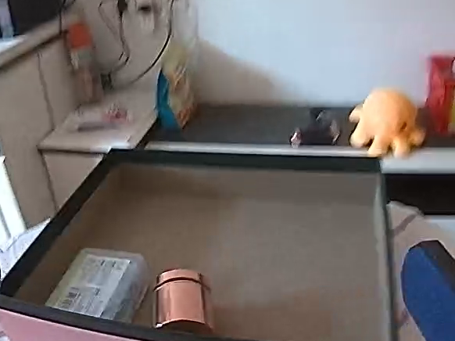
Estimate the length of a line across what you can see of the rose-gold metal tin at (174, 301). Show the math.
Actual span ≈ 3.7 cm
Endpoints: (155, 301), (208, 301)
Span in the image = 208 − 155 = 53 px
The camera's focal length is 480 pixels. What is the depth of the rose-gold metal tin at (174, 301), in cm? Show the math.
Depth = focal length × actual span / span in the image = 480 × 3.7 / 53 = 33.5 cm
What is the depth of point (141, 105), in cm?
145.8
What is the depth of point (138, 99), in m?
1.499
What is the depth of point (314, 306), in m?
0.338
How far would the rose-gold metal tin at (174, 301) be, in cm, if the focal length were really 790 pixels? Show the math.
Depth = focal length × actual span / span in the image = 790 × 3.7 / 53 = 55.2 cm
